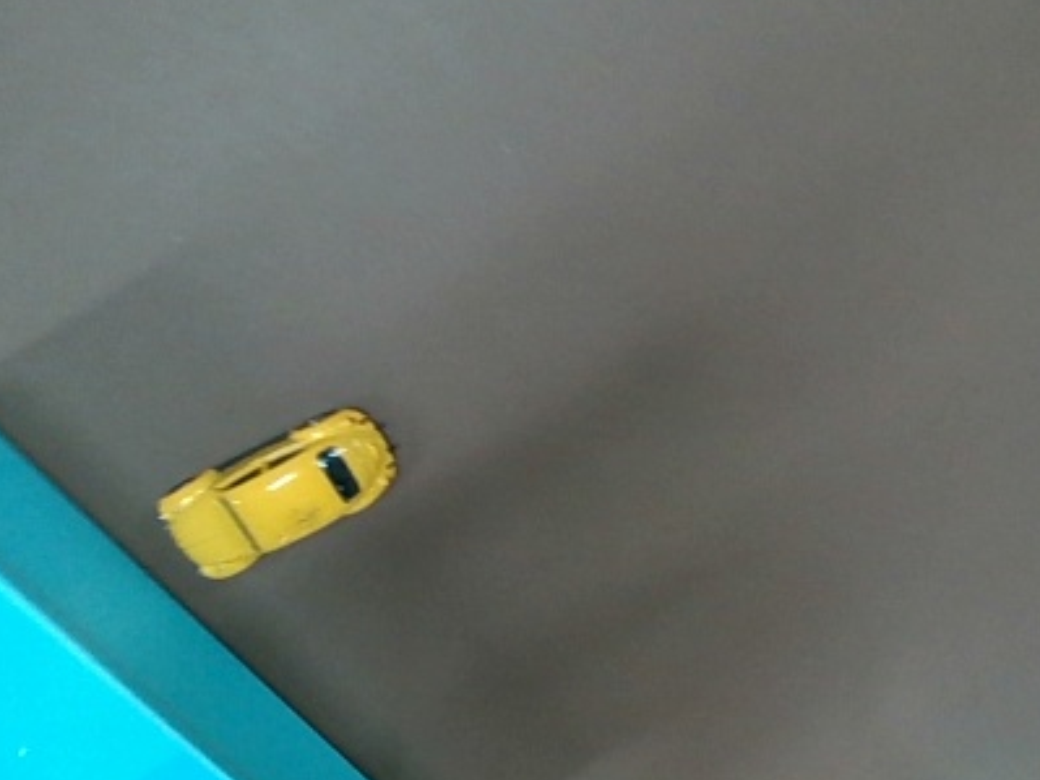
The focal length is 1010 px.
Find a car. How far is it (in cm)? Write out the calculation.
Location: (314, 476)
Edges: (179, 543), (388, 437)
Apparent span = √((388 − 179)² + (543 − 437)²) = 234 px
True span ≈ 10.6 cm
Distance = focal length × true span ÷ apparent span = 1010 × 10.6 ÷ 234 = 45.8 cm
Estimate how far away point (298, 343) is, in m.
0.46
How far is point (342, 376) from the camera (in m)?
0.47
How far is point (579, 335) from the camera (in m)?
0.48
